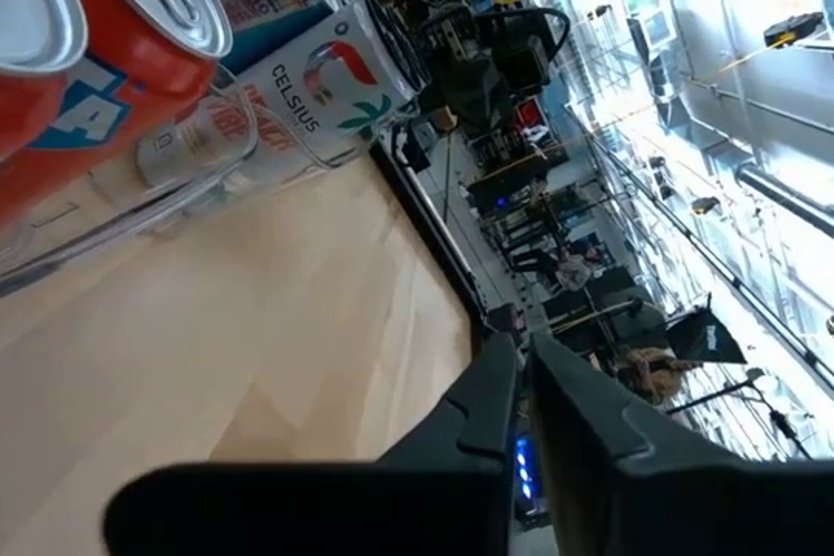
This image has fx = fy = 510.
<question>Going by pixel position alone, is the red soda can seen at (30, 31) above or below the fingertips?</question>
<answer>In the image, the red soda can seen at (30, 31) is above the fingertips.</answer>
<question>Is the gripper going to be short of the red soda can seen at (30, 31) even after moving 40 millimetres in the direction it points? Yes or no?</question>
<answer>No.</answer>
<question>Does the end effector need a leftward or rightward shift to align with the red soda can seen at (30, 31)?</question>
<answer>Going by the photo, left.</answer>
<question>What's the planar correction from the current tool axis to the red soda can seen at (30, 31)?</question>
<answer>It's 96 millimetres to the left and 67 millimetres up.</answer>
